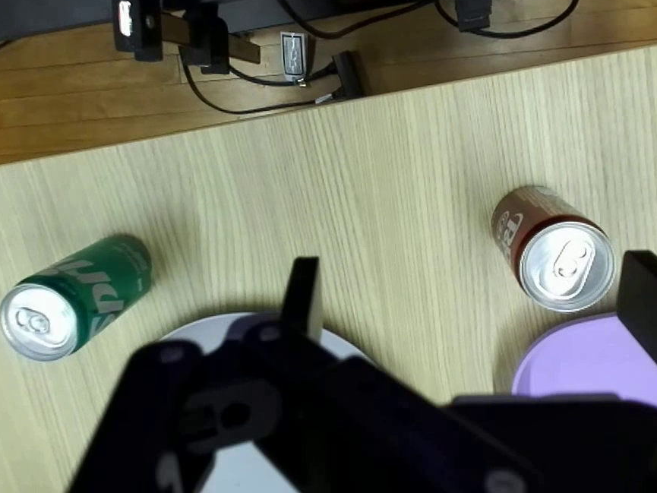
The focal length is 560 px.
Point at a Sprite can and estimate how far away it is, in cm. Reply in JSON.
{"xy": [77, 300], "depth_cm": 35.7}
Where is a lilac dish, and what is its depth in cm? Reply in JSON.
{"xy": [585, 365], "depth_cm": 44.0}
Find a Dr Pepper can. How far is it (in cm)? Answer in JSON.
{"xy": [548, 250], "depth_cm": 32.3}
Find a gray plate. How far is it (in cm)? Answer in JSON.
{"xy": [239, 470], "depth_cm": 48.3}
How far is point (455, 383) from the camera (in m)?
0.457
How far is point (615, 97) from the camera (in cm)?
40.0
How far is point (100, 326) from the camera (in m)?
0.382
